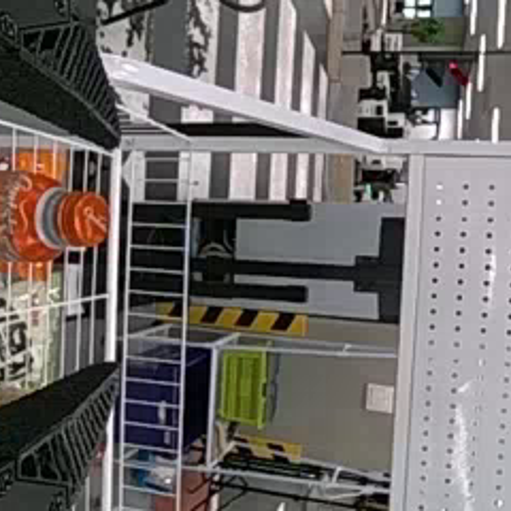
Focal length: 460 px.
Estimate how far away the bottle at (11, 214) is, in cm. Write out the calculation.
Actual size: about 5.9 cm
Opposite edges: (11, 171), (11, 260)
Size in the image = 260 - 171 = 89 px
Distance = focal length * actual size / size in the image = 460 * 5.9 / 89 = 30.5 cm
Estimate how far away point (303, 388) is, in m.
2.236
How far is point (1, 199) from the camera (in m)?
0.290
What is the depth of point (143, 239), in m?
2.024
